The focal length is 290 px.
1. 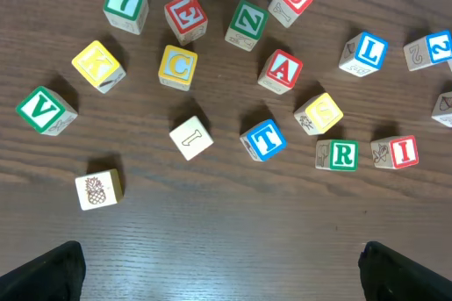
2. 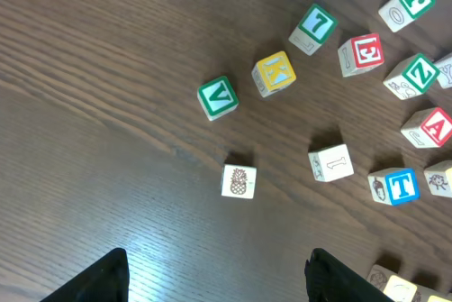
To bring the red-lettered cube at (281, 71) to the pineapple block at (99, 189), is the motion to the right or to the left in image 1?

Left.

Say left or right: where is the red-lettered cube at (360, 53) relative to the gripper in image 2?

Right.

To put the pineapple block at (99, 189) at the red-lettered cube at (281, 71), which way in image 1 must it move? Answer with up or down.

Up.

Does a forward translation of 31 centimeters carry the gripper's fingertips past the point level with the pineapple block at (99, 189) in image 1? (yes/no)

Yes.

